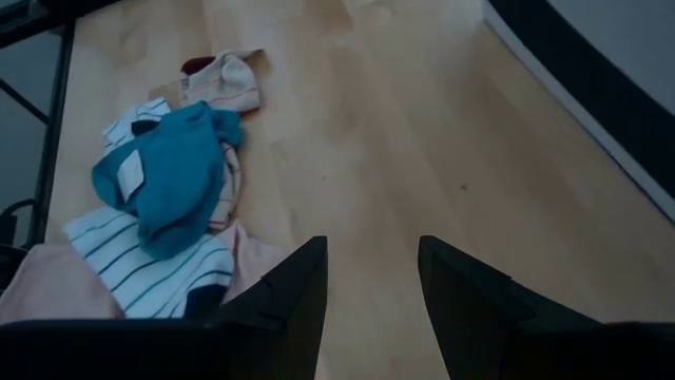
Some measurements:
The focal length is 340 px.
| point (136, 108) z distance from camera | 369 mm. |
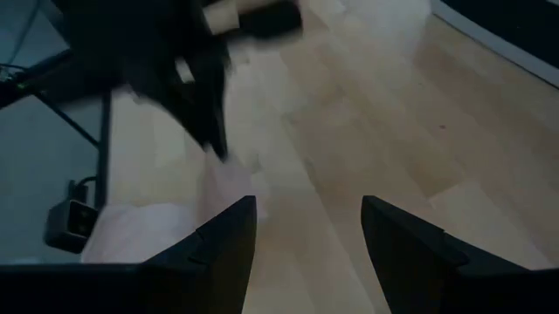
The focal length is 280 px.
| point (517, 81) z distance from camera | 293 mm. |
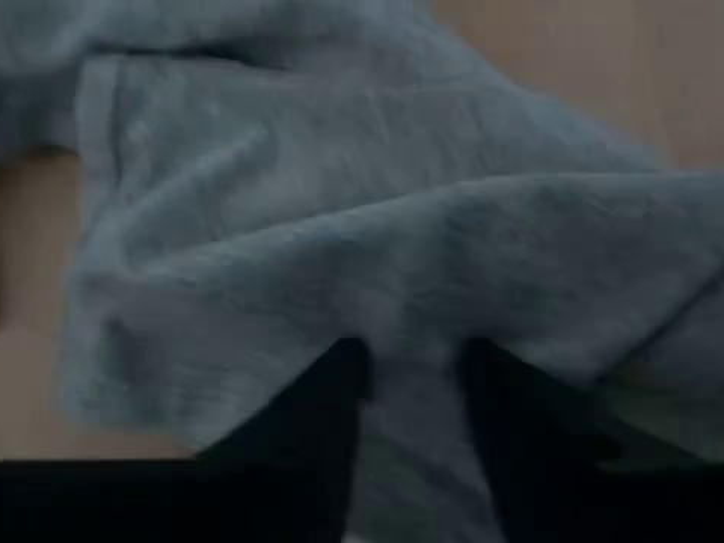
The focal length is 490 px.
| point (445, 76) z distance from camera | 104 mm. |
